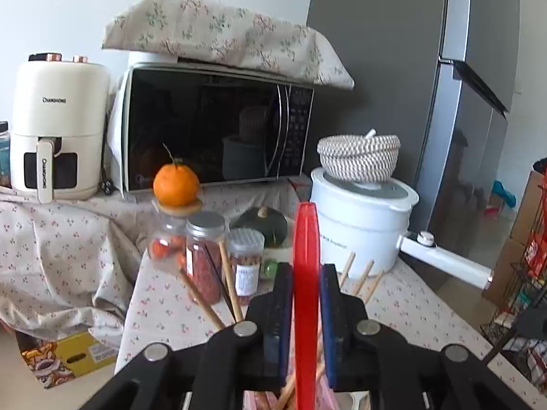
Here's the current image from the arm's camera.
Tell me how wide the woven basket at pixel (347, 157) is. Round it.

Something like 4 inches.

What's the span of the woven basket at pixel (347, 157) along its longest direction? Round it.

Approximately 6 inches.

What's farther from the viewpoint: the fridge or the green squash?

It's the fridge.

